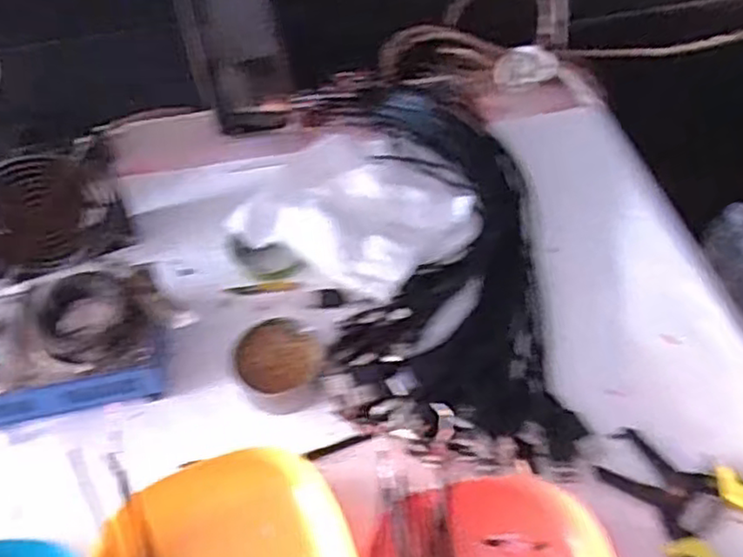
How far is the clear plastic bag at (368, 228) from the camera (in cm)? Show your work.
Edge pixels: (224, 223), (479, 230)
Real size ≈ 21.0 cm
Size in the image = √((479 - 224)² + (230 - 223)²) = 255 px
Focal length ≈ 690 px
Distance = focal length × real size / size in the image = 690 × 21.0 / 255 = 56.8 cm
